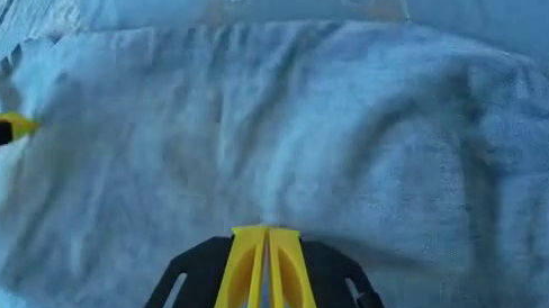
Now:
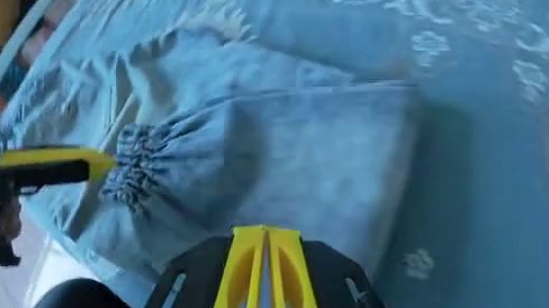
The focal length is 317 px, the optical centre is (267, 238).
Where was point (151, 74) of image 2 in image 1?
[2, 91]
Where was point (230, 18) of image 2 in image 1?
[68, 17]
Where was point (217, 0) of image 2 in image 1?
[60, 5]
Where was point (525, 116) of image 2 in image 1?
[353, 13]
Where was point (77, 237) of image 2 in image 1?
out of view
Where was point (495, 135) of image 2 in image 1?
[317, 40]
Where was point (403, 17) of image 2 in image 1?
out of view
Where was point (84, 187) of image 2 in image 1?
out of view
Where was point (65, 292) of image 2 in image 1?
out of view
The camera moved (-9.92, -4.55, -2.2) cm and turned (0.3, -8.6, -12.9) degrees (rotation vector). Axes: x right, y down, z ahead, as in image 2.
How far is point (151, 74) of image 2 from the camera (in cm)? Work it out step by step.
Match in image 1: (2, 91)
Lens distortion: too large to triangulate
Estimated depth ≈ 39.4 cm
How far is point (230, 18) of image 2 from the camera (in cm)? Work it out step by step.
Match in image 1: (68, 17)
Lens distortion: too large to triangulate
Estimated depth ≈ 38.7 cm
